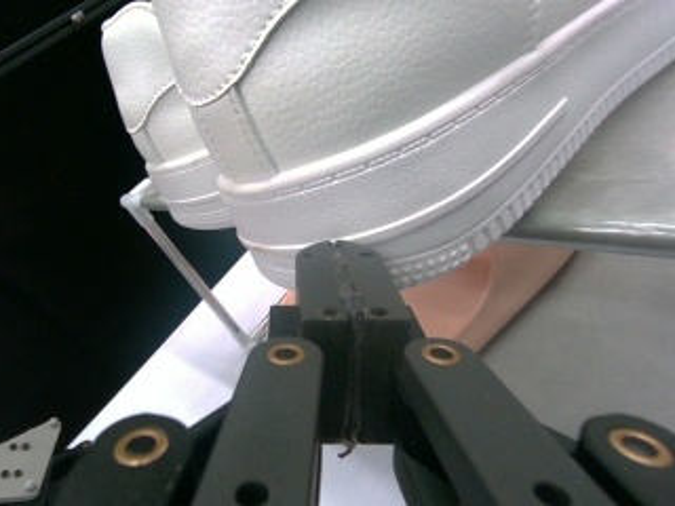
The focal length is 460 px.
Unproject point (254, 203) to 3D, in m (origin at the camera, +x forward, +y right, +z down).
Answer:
(0.131, -0.024, -0.014)

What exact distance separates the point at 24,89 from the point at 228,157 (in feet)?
3.535

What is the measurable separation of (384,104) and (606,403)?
0.837 ft

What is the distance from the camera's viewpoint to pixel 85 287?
1114 mm

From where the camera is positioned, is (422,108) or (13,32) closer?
(422,108)

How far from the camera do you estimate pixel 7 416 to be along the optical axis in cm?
102.2

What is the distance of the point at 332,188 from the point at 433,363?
56 mm

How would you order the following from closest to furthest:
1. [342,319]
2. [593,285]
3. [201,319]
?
[342,319] → [593,285] → [201,319]

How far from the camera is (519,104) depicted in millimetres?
102

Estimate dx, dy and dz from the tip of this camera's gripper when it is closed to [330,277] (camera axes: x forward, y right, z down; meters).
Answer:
(-0.019, 0.000, -0.001)

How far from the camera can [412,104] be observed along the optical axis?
0.098 m

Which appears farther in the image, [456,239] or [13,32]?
[13,32]

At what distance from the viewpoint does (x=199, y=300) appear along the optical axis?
133.3 centimetres

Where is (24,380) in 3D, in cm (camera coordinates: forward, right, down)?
(104.2, -76.0, 31.1)

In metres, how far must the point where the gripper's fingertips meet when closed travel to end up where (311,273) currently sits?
0.017

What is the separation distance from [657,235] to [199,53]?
0.119 m

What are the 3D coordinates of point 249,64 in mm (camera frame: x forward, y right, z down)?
(98, -19, -41)

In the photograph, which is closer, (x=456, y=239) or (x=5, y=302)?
(x=456, y=239)

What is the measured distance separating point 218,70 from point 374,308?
0.065 metres

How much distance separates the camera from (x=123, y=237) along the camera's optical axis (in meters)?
1.159

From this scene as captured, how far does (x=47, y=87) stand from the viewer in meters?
0.956

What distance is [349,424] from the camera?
8.3 centimetres

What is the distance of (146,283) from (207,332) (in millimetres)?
813

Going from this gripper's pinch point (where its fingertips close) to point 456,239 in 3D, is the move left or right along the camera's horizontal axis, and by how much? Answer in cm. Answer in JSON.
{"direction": "right", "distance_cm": 3.2}

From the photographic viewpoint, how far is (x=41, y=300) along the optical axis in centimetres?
104.7

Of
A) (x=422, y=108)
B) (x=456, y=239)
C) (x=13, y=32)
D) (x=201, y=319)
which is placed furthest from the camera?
(x=13, y=32)

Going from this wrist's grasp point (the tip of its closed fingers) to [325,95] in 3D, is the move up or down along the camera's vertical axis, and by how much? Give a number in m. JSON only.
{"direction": "up", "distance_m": 0.040}
